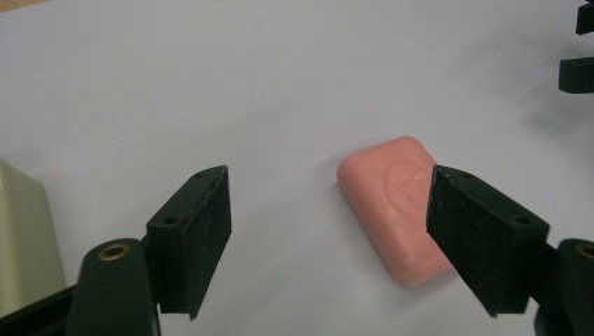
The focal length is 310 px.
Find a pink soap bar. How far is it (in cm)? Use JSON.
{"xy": [384, 172], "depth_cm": 16.9}
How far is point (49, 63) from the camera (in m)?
0.243
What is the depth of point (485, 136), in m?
0.223
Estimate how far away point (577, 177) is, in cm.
20.7
